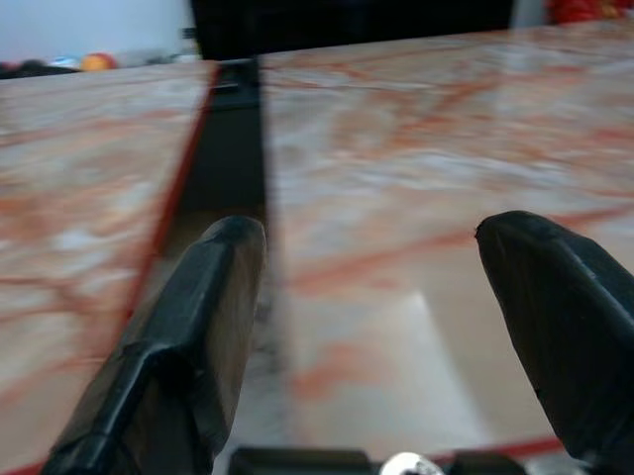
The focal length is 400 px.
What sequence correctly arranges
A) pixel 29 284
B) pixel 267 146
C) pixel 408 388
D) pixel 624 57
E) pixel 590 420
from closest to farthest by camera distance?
pixel 590 420
pixel 408 388
pixel 29 284
pixel 267 146
pixel 624 57

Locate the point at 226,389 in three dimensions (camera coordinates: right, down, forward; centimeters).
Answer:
(-1.5, 2.6, 6.6)

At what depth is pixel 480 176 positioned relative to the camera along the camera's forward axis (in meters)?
0.319

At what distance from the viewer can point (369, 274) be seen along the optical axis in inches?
9.08

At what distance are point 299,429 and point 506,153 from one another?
0.996ft

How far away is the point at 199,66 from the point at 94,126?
392 millimetres

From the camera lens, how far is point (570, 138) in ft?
1.228

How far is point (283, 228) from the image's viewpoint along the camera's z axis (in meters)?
0.277

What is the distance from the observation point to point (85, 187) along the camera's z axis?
0.368 metres

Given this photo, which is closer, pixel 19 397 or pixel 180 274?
pixel 180 274

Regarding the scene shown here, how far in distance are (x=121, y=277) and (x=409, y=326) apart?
0.603ft

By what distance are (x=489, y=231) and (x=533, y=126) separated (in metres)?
0.376

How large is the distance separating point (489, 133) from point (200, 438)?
1.336 feet

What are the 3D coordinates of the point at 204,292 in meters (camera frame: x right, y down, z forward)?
(-0.018, 0.009, 0.062)

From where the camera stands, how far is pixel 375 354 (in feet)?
0.604

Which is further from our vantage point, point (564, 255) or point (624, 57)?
point (624, 57)

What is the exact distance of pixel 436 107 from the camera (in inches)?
18.57

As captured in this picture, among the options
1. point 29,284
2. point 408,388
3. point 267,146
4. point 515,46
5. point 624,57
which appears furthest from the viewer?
point 515,46

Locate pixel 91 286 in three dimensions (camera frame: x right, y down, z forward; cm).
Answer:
(-14.2, 3.4, 24.8)

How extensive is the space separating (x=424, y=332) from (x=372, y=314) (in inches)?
1.08

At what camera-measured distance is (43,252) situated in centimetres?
28.3

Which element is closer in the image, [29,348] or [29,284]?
[29,348]

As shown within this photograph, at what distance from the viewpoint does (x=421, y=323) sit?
0.198 meters
